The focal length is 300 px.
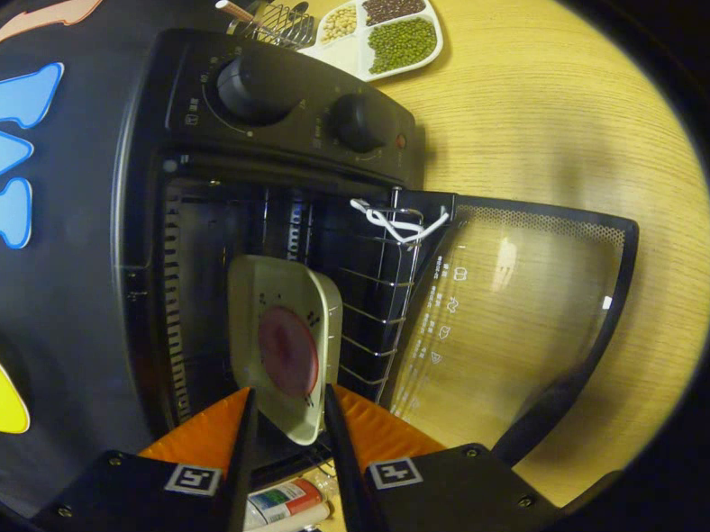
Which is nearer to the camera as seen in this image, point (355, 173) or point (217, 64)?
point (217, 64)

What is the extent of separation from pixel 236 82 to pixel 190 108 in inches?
0.90

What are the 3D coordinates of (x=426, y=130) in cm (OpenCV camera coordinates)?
(6.3, -11.9, 20.3)

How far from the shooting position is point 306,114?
12.3 centimetres

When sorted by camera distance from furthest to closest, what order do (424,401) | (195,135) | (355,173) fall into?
(424,401) > (355,173) > (195,135)

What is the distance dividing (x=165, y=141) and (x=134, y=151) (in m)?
0.01

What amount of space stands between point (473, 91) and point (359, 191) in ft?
0.45

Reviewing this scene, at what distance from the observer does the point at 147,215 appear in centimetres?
8.4

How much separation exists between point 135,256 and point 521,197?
0.705 feet

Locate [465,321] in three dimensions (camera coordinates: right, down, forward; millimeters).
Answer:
(74, 40, 177)

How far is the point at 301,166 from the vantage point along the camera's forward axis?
13.5 centimetres

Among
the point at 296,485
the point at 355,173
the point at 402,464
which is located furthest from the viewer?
the point at 296,485

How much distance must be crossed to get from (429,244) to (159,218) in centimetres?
13.9

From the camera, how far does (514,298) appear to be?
0.15 m

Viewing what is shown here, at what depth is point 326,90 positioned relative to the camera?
5.05 inches

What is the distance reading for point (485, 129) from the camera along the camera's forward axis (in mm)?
172

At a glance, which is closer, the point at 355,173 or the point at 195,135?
the point at 195,135

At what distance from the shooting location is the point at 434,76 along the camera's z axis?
0.18 m

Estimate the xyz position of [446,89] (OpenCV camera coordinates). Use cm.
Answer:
(8.4, -15.6, 18.2)

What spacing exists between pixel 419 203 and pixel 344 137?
0.06m

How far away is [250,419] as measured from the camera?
0.335 feet

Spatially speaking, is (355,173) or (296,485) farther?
(296,485)

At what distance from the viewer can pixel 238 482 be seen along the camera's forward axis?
56mm
